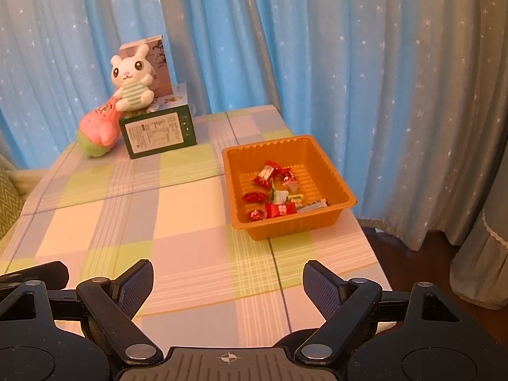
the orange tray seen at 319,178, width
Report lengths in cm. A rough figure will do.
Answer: Approx. 22 cm
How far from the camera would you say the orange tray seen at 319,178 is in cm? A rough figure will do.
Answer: Approx. 62 cm
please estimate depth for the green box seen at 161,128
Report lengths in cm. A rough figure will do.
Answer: Approx. 82 cm
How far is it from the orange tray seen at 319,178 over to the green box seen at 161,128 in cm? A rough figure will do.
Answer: Approx. 46 cm
